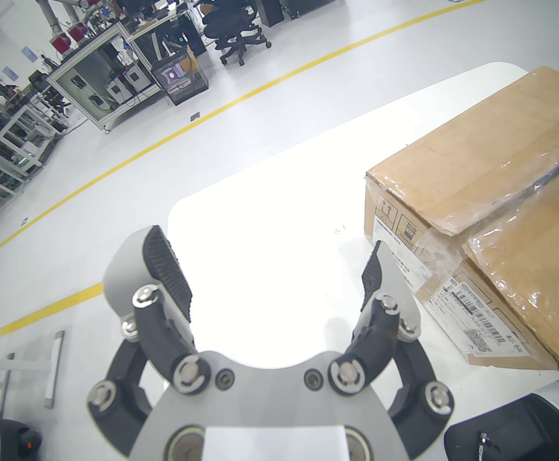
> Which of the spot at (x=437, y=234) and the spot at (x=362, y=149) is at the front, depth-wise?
The spot at (x=437, y=234)
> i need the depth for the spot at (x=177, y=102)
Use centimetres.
246.3 cm
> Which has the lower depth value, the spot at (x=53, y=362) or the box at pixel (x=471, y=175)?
The box at pixel (x=471, y=175)
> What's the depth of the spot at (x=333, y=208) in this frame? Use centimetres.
42.8 cm
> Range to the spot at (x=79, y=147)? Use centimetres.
301.9 cm
